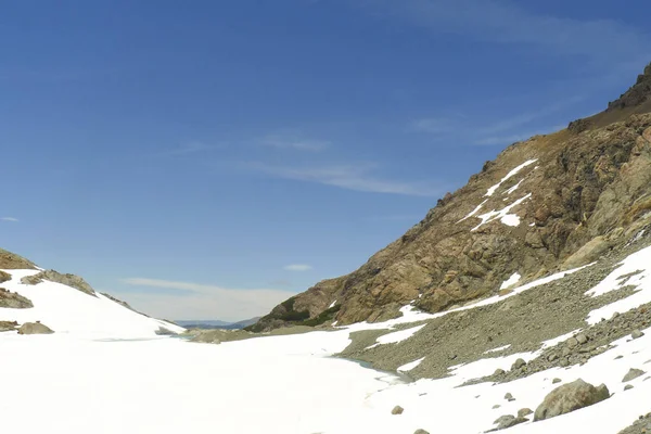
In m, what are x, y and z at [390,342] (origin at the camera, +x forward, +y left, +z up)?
(55.66, -7.48, -14.52)

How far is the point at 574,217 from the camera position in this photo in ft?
240

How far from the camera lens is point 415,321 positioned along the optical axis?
220 feet

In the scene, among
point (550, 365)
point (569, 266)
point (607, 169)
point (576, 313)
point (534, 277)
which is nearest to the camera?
point (550, 365)

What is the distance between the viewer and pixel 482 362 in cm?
3058

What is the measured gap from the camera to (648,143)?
62.1m

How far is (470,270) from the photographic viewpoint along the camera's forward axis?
7794 centimetres

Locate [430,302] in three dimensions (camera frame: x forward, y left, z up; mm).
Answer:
(75938, -16547, -13460)

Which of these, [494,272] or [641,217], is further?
[494,272]

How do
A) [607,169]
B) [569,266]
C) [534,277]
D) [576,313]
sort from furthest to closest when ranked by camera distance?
[607,169] → [534,277] → [569,266] → [576,313]

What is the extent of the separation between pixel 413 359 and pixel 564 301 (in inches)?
582

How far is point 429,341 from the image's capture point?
46.9 m

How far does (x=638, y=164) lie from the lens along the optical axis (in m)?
60.5

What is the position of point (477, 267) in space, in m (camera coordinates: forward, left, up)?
(77.56, -24.61, -8.14)

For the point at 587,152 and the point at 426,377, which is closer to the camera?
the point at 426,377

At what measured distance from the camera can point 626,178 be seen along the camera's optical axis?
199ft

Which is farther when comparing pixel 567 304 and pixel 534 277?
pixel 534 277

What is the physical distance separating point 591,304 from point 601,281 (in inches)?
192

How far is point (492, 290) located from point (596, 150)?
27.2m

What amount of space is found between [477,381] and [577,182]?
59414 mm

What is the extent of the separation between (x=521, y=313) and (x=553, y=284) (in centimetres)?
446

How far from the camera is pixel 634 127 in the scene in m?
72.3

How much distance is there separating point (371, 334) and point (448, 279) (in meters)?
20.4
